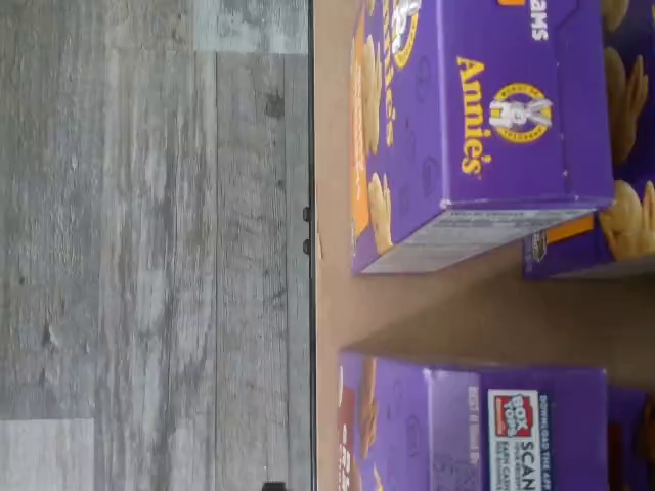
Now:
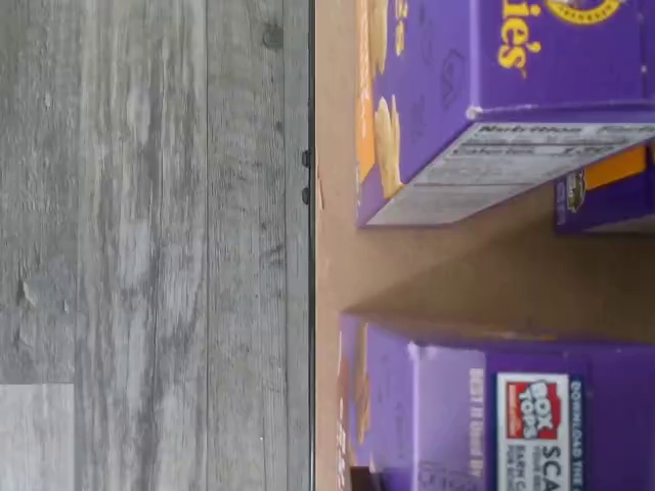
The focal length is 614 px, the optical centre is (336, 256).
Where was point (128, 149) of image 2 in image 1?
[146, 205]
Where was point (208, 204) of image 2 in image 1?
[217, 253]
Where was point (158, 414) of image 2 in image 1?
[170, 446]
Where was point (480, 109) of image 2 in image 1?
[449, 202]
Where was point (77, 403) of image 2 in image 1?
[96, 436]
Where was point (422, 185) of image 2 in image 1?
[408, 245]
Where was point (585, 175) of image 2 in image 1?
[547, 231]
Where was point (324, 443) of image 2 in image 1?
[325, 468]
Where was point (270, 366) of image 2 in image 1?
[273, 400]
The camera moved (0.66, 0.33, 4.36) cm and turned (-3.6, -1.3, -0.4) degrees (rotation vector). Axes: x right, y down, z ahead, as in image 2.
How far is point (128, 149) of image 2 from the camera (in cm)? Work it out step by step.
Same point in image 1: (146, 205)
Lens distortion: small
Corrected for the turn = (146, 205) rotated by (3.6, 1.3, 0.4) degrees = (160, 165)
Disparity in x = 160 - 128 = 32 px
Pixels from centre = 160 - 336 = -176 px
Depth = (focal length * move right - pixels from centre * move ahead) / disparity = (614 * 0.66 - (-176) * 4.36) / 32 = (405.24 - (-767.36)) / 32 = 1172.6 / 32 = 36.6 cm
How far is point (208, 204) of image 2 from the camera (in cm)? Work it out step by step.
Same point in image 1: (217, 253)
Lens distortion: small
Corrected for the turn = (217, 253) rotated by (3.6, 1.3, 0.4) degrees = (231, 214)
Disparity in x = 231 - 208 = 23 px
Pixels from centre = 231 - 336 = -105 px
Depth = (focal length * move right - pixels from centre * move ahead) / disparity = (614 * 0.66 - (-105) * 4.36) / 23 = (405.24 - (-457.8)) / 23 = 863.04 / 23 = 37.5 cm
